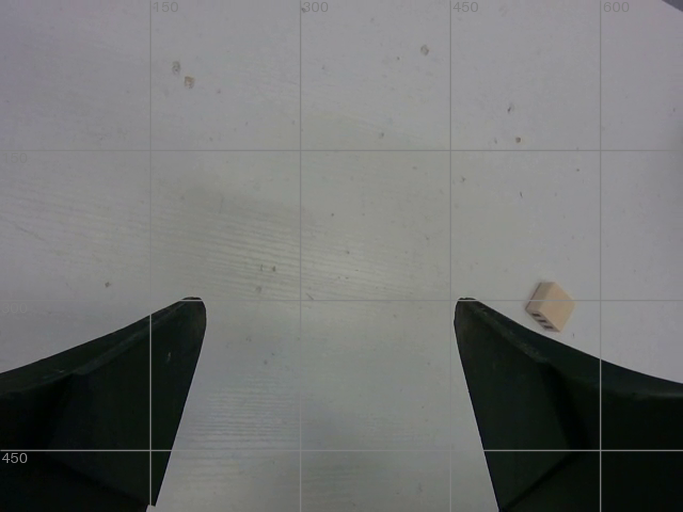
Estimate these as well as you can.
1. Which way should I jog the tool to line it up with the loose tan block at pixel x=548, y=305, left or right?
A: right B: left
A
